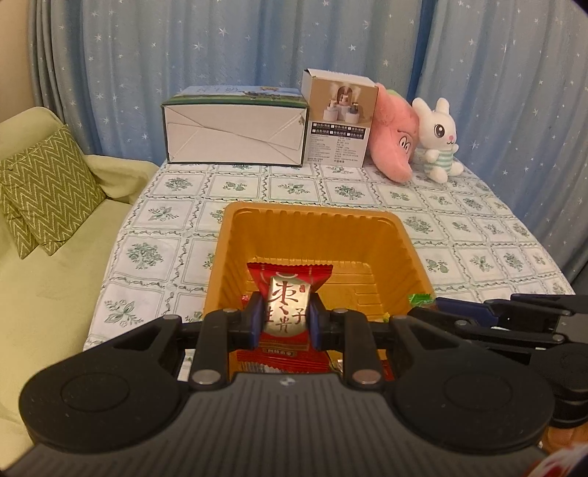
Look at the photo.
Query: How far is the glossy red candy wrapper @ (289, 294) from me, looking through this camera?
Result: In this image, the depth of the glossy red candy wrapper @ (289, 294) is roughly 14.2 cm.
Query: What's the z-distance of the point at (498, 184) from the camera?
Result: The z-distance from the camera to the point at (498, 184) is 79.0 cm.
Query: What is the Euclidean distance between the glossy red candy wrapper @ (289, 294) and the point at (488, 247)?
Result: The segment joining the glossy red candy wrapper @ (289, 294) and the point at (488, 247) has a length of 44.8 cm.
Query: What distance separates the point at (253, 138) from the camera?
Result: The estimated depth of the point at (253, 138) from the camera is 49.7 cm.
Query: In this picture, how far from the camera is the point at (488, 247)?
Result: The distance from the camera to the point at (488, 247) comes out to 40.2 cm.
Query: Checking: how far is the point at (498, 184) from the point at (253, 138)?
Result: The Euclidean distance from the point at (498, 184) to the point at (253, 138) measures 90.4 cm.
